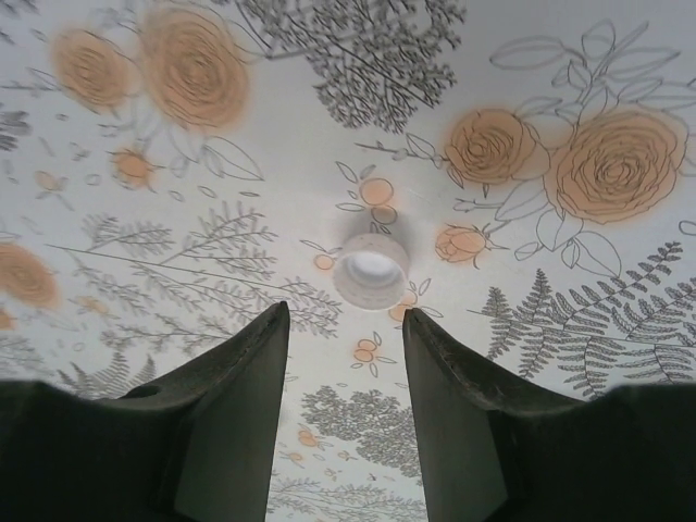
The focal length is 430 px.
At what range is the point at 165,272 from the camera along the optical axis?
21.2 cm

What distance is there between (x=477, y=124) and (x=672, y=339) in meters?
0.123

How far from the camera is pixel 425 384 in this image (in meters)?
0.105

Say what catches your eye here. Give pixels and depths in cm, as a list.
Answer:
- white cap (370, 271): 18.5 cm

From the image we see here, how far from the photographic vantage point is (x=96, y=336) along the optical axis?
25.7 centimetres

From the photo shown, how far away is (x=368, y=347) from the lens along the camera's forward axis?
213 millimetres

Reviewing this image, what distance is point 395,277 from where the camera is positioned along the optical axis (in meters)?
0.183

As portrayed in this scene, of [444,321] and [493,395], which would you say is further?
[444,321]

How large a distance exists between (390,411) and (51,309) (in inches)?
8.17

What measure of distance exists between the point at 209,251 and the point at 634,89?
0.566ft

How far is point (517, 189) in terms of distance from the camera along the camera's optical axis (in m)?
0.151

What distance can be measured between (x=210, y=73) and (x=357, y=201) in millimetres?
70

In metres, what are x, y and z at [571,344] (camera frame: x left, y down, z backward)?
(-0.097, 0.037, -0.185)

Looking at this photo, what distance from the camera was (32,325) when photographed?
265 millimetres

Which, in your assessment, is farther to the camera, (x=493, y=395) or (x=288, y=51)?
(x=288, y=51)

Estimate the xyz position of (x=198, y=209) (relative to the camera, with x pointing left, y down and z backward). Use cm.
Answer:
(6.6, -2.2, -18.5)

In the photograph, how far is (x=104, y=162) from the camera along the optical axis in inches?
7.12

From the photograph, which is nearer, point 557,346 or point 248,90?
point 248,90
